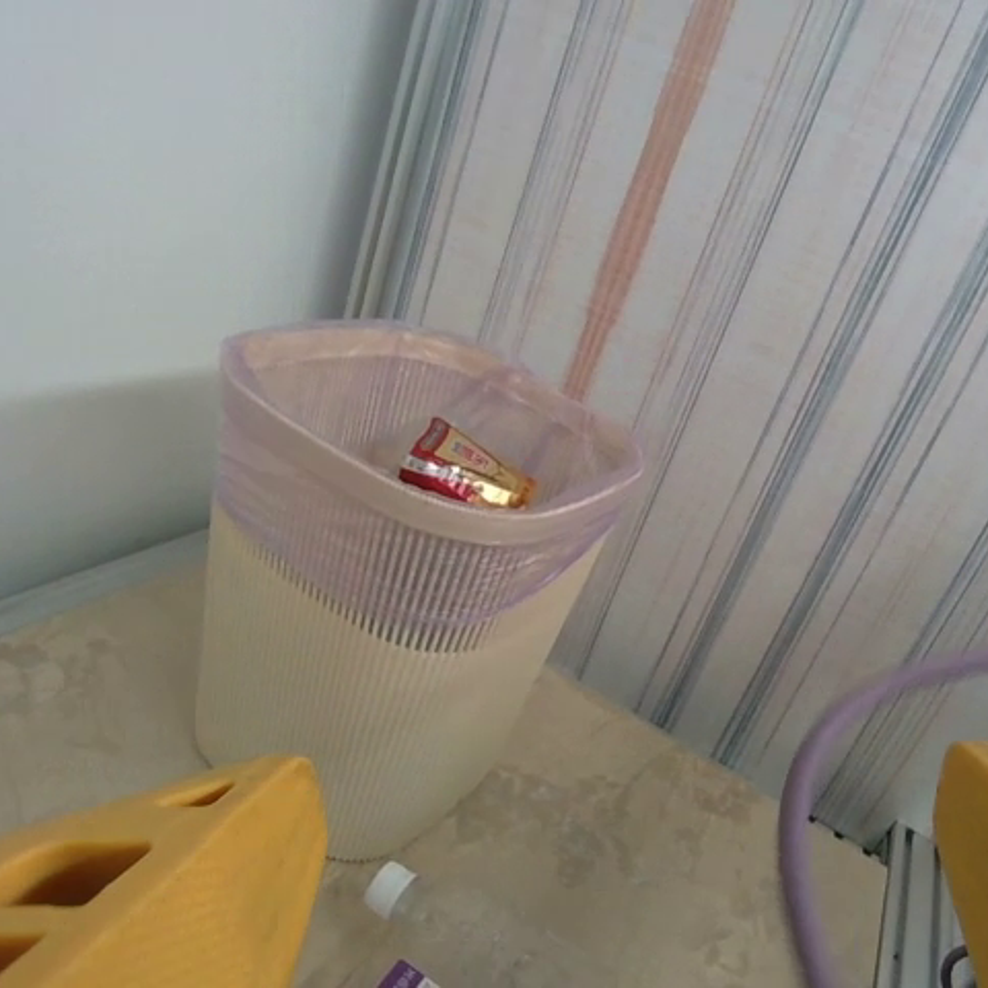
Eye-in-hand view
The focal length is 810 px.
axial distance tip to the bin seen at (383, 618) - 305 mm
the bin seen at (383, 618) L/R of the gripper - Left
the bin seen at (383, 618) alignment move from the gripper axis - 134 mm to the left and 193 mm down
